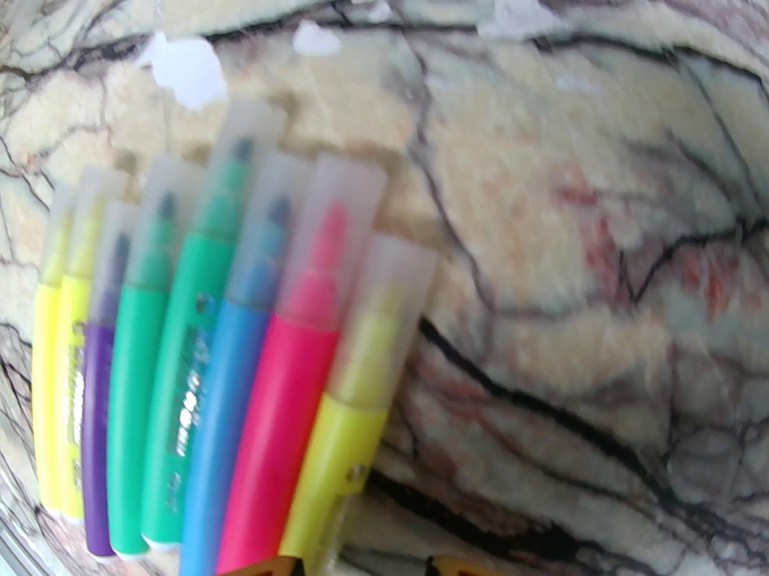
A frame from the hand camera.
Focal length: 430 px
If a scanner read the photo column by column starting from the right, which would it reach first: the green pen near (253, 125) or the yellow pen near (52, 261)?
the green pen
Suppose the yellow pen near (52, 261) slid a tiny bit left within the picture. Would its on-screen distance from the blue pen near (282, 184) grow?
yes
